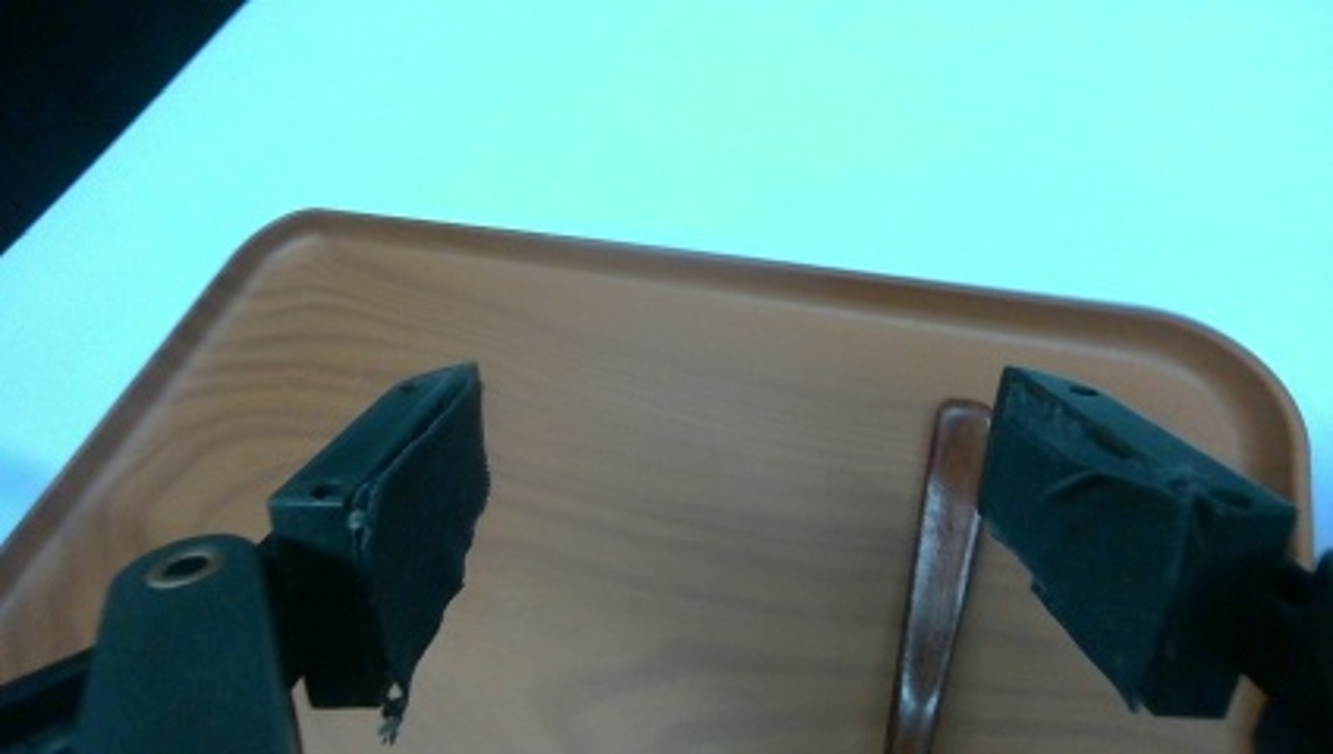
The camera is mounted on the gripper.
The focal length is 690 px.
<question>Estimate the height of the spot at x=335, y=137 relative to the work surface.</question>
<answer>Its height is 0.0 centimetres.</answer>
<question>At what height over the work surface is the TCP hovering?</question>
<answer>The drop is 8.6 centimetres.</answer>
